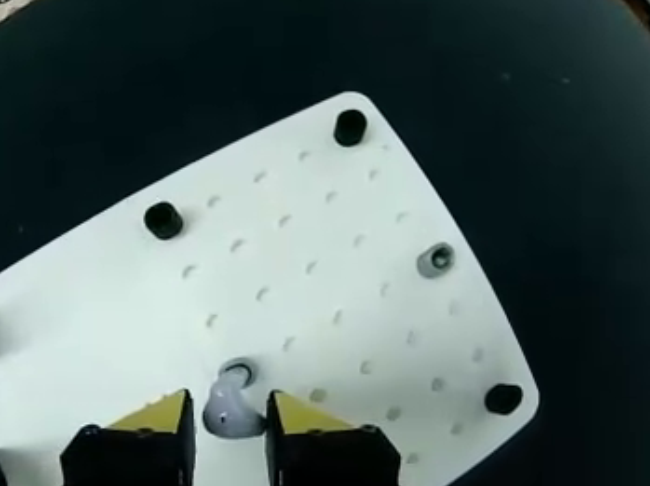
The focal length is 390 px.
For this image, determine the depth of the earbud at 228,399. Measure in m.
about 0.090 m
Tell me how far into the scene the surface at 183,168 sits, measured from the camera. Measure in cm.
about 14.5 cm
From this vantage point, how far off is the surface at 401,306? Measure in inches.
about 5.6 in
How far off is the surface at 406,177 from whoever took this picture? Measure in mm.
about 155 mm
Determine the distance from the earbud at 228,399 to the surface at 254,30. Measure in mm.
about 172 mm
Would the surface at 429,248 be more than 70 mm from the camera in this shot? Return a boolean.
true
